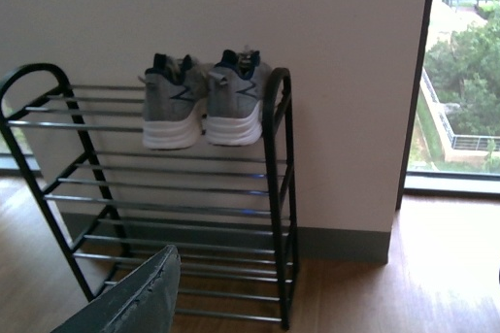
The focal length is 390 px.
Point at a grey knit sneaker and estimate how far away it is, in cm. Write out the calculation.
Location: (176, 85)
Edge pixels: (175, 59), (175, 149)
Size in pixels = 149 - 59 = 90 px
Physical size ≈ 13.8 cm
Depth = focal length · physical size / size in pixels = 390 · 13.8 / 90 = 59.8 cm
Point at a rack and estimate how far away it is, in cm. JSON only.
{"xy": [116, 205], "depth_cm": 91.4}
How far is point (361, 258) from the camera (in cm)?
104.4
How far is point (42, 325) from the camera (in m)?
0.954
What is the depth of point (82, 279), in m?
0.865
